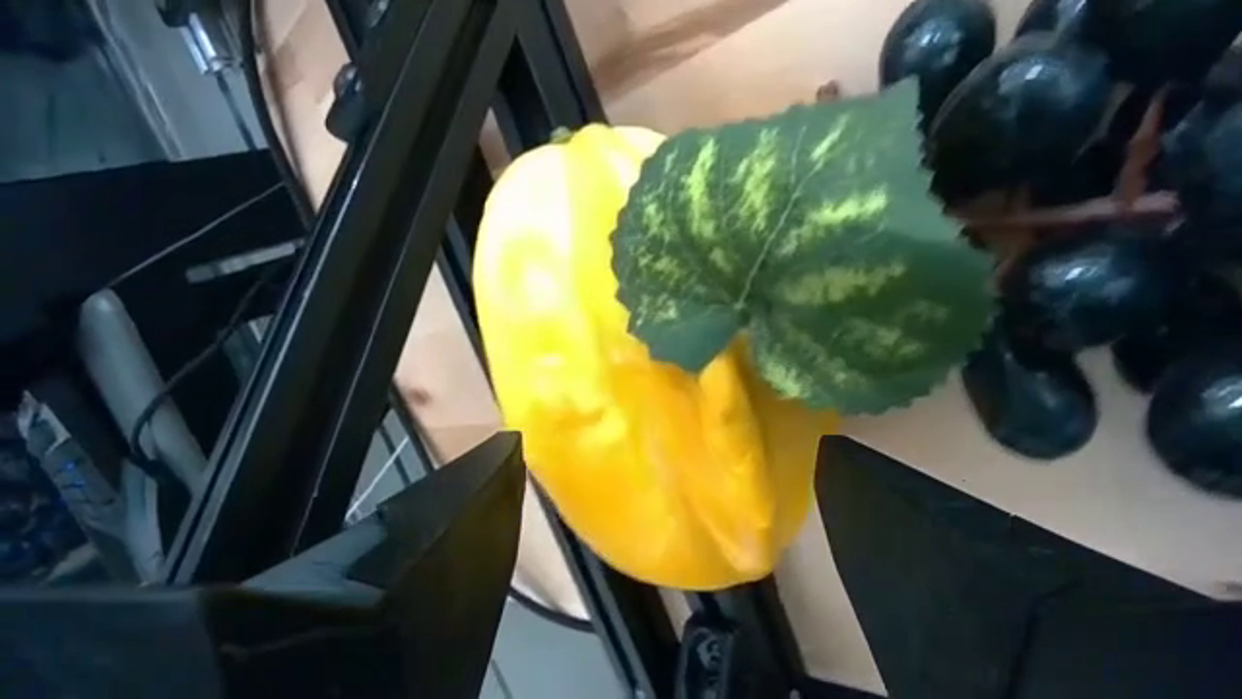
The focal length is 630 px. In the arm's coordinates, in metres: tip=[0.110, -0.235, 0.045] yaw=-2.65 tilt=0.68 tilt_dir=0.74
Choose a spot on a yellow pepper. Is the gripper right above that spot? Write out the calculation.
Yellow pepper: pixel (631, 389)
Where the gripper would land: (682, 464)
Error right in the picture ≈ -0.010 m
Error up in the picture ≈ 0.012 m
Picture right, in the arm's axes = (cos(yaw), sin(yaw)) = (cos(-2.65), sin(-2.65)) = (-0.882, -0.472)
Picture up, in the arm's axes = (-sin(yaw), cos(yaw)) = (0.472, -0.882)
Move = error right * picture right + error up * picture up = -0.010 * (-0.882, -0.472) + 0.012 * (0.472, -0.882) = (0.014, -0.006) m
Goal = tip + move = (0.110, -0.235) + (0.014, -0.006) = (0.124, -0.241) m
Distance to move = sqrt(0.014^2 + (-0.006)^2) = 0.015 m
Lined up (within 0.02 m)? 0.015 < 0.02, so yes
